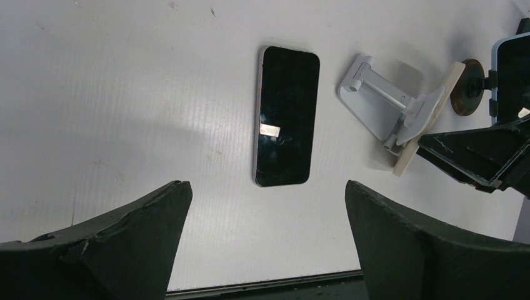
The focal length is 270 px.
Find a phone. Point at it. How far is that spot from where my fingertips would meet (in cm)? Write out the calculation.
Where the fingertips would meet: pixel (265, 186), depth ≈ 14.9 cm
Phone: pixel (289, 67), depth ≈ 28.0 cm
Ahead = object depth − fingertip depth = 28.0 − 14.9 = 13.1 cm
Right of the fingertips ≈ 2.3 cm
Down from the fingertips ≈ -10.6 cm
Total distance = √(ahead² + right² + down²) = √(13.1² + 2.3² + (-10.6)²) = 17.0 cm
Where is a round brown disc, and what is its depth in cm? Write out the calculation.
Pixel: (466, 96)
Opposite edges: (459, 114), (478, 62)
Size in pixels = √((478 − 459)² + (114 − 62)²) = 55 px
Actual size ≈ 9.2 cm
Distance from the camera = focal length × actual size / size in pixels = 270 × 9.2 / 55 = 45.2 cm
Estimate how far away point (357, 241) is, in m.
0.127
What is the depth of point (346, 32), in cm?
31.9
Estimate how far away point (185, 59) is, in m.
0.240
